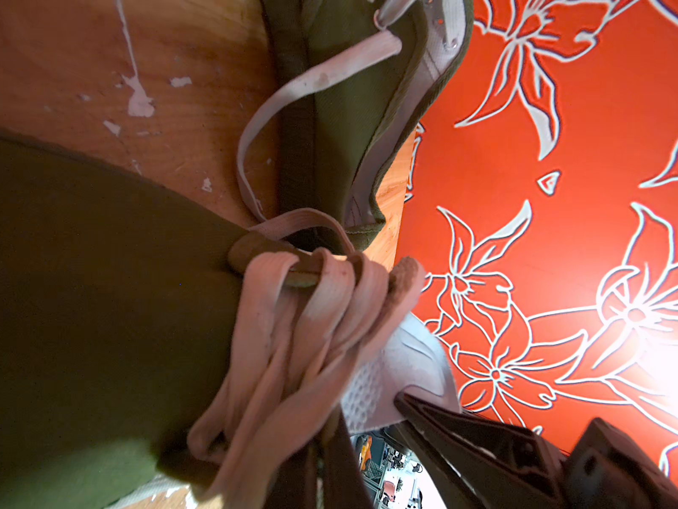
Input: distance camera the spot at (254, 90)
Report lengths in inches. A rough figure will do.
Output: 6 inches
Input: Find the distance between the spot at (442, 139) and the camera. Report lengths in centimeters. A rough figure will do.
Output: 62 centimeters
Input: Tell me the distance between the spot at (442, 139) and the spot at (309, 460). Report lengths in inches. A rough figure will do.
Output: 26 inches
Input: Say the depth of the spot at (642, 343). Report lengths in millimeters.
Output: 589 millimeters
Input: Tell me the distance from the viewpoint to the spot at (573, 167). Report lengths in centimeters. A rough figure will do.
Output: 55 centimeters
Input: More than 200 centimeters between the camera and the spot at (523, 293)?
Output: No
